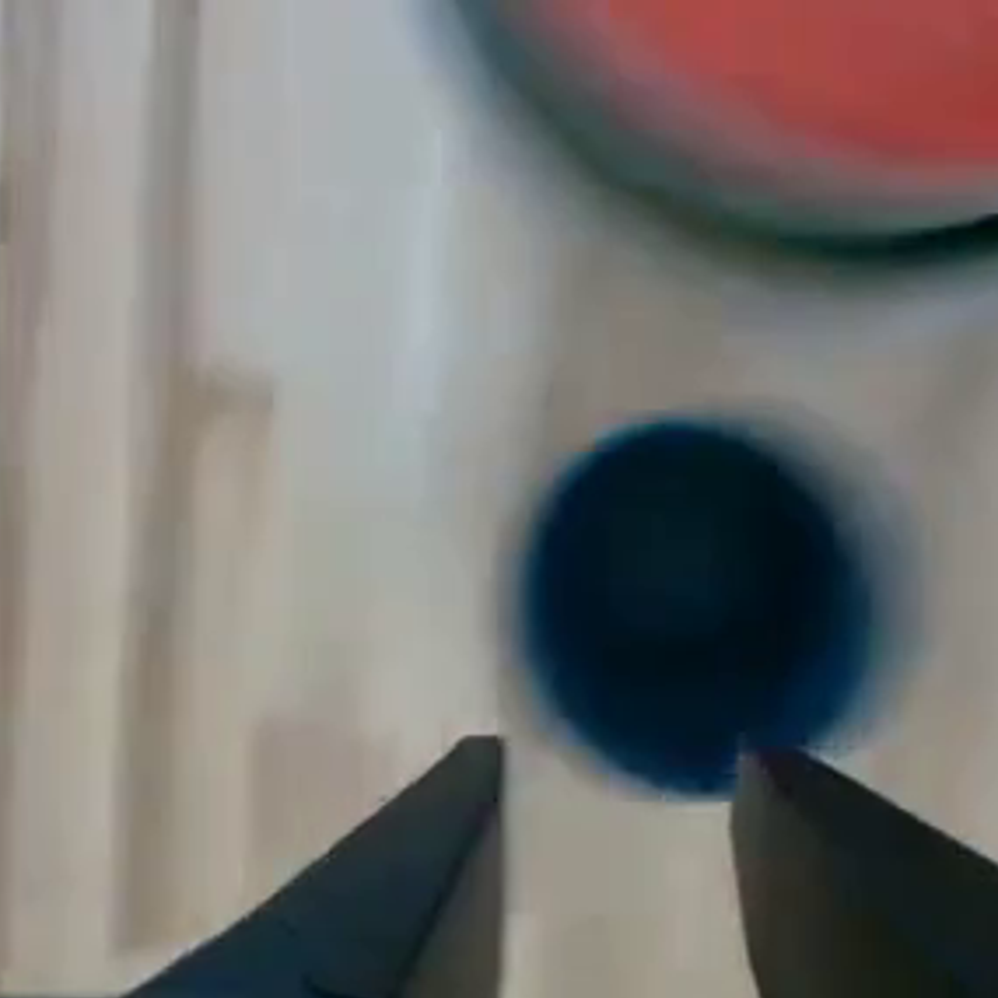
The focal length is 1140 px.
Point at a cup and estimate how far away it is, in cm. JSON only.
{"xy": [702, 604], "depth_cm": 33.1}
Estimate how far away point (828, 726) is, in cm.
33.4
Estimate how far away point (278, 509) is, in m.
0.338
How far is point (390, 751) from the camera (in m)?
0.347
